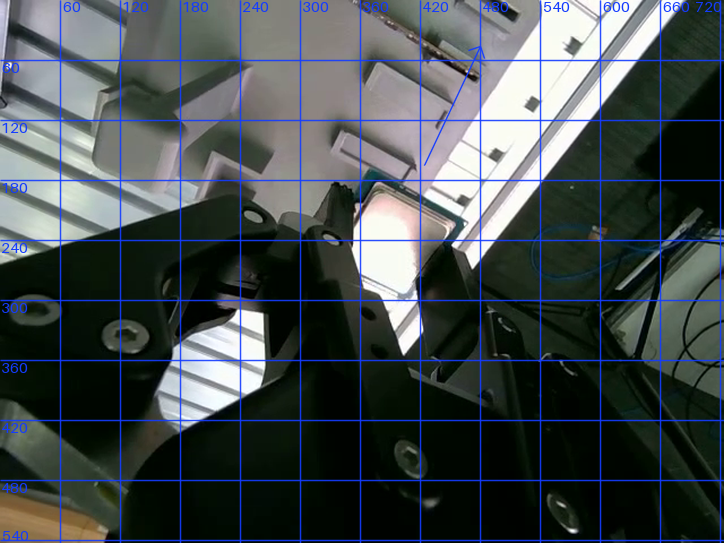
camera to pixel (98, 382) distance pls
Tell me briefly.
The camera is 0.061m from pixel (98, 382).
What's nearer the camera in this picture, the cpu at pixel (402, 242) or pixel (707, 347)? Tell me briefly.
The cpu at pixel (402, 242) is closer to the camera.
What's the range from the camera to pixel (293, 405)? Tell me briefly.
Approximately 0.073m.
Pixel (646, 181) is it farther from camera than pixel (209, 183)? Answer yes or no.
yes
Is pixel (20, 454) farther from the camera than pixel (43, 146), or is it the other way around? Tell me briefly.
I'd go with pixel (43, 146).
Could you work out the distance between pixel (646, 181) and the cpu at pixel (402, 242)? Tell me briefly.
My estimate is 1.309m.
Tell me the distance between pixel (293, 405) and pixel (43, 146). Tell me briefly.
~0.348m
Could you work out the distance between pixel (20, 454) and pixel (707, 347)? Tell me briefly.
Around 1.666m, point to point.
